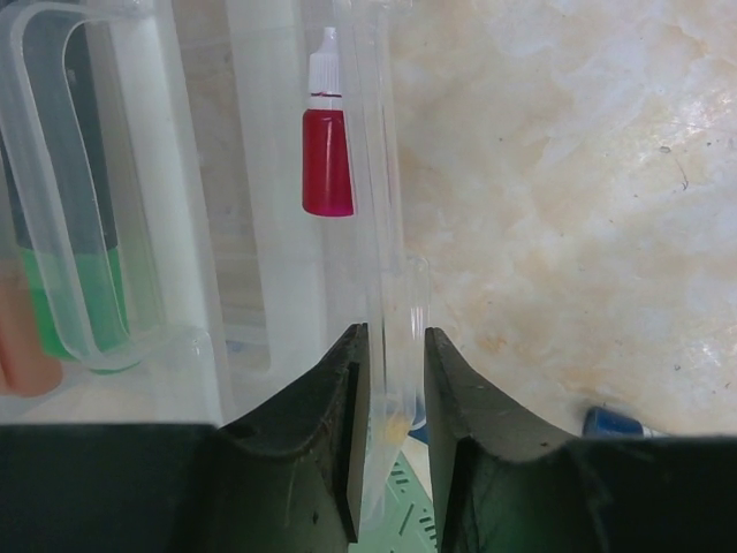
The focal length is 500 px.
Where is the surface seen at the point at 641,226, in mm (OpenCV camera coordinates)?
(123, -22, 216)

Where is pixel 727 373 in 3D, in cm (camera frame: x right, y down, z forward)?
(16.7, 4.5, 22.1)

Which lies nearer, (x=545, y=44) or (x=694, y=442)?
(x=694, y=442)

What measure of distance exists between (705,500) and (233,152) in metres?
0.278

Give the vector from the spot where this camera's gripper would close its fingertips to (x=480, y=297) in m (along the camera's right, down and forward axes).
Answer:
(0.050, -0.008, 0.107)

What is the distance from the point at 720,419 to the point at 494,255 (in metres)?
0.134

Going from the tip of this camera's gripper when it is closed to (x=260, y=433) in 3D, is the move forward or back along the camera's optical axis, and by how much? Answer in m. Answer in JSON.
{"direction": "back", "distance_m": 0.076}

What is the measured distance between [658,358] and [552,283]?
0.202 ft

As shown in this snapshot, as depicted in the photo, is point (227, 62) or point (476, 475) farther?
point (227, 62)

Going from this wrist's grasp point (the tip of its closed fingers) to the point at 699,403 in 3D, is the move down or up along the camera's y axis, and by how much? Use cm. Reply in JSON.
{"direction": "down", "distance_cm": 4.2}

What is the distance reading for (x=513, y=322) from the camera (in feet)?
0.832

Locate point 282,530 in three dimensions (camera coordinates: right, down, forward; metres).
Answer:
(-0.010, 0.029, 0.057)

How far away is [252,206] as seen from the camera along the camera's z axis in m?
0.281

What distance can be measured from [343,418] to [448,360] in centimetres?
2.8

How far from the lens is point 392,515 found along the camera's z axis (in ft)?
0.914

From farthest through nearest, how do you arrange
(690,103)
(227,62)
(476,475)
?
1. (227,62)
2. (690,103)
3. (476,475)

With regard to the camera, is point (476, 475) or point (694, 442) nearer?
point (694, 442)

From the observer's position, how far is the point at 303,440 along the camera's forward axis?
7.0 centimetres

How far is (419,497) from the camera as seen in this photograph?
303 mm

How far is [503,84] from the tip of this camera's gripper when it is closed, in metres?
0.138

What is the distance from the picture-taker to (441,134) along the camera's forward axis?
0.779ft

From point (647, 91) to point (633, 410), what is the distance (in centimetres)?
15.3

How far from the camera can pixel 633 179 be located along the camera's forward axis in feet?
0.693

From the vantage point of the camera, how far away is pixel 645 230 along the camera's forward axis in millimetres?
216

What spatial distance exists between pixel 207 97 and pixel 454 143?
137 mm

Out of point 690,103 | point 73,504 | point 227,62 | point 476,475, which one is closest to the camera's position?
point 73,504

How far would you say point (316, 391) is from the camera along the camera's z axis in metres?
0.095
